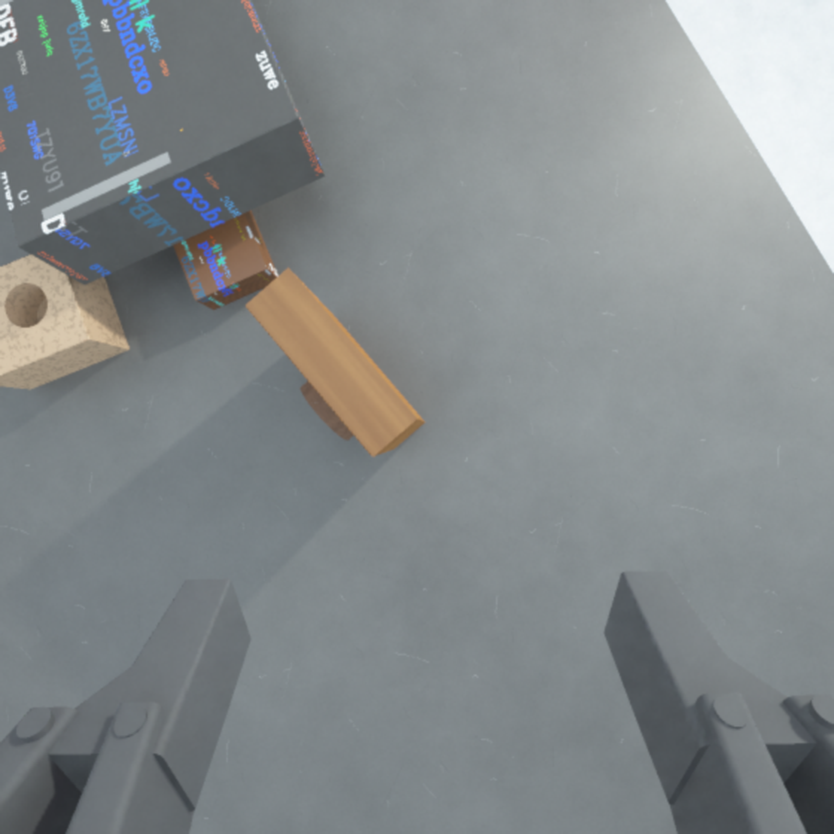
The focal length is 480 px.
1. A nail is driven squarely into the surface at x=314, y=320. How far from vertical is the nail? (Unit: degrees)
0°
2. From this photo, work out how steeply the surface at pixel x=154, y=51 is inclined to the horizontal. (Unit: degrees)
10°
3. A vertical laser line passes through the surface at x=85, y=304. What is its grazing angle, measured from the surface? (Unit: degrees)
1°
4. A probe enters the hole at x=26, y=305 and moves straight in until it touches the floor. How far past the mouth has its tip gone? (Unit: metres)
0.020 m
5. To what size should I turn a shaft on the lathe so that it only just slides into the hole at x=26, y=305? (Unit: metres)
0.023 m
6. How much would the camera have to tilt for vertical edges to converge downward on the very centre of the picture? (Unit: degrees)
4°
